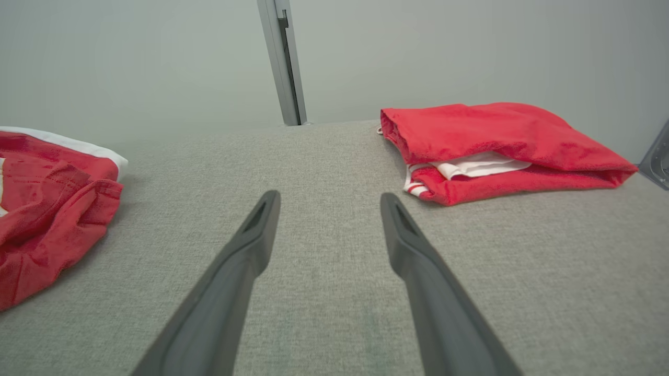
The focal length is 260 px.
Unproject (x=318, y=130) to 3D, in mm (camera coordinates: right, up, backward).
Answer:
(-20, 78, -372)

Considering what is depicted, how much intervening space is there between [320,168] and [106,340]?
20.7cm

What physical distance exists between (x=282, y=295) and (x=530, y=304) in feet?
0.489

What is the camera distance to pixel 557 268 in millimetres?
162

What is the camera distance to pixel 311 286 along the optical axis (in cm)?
16.4

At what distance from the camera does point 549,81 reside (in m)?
0.594

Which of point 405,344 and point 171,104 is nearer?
point 405,344

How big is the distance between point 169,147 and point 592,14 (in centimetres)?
85.5

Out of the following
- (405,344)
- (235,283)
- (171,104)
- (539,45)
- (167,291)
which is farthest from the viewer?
(171,104)

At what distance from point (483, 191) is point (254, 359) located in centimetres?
20.5

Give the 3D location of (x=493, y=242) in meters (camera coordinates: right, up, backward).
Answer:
(0.116, -0.041, -0.182)

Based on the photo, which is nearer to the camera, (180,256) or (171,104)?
(180,256)

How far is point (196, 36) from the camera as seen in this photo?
570 millimetres

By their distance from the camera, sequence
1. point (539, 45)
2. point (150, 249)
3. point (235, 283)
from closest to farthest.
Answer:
point (235, 283) → point (150, 249) → point (539, 45)

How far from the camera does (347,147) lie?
309 millimetres

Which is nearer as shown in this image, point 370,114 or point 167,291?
point 167,291

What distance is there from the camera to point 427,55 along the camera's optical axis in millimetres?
578

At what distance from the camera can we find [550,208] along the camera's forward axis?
0.203 metres

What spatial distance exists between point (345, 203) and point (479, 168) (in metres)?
0.123

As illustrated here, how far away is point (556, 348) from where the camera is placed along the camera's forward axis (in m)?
0.127

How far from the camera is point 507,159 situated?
23.0 centimetres

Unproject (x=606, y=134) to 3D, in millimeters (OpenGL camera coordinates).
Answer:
(745, 136, -663)

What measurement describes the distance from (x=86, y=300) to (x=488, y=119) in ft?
1.244
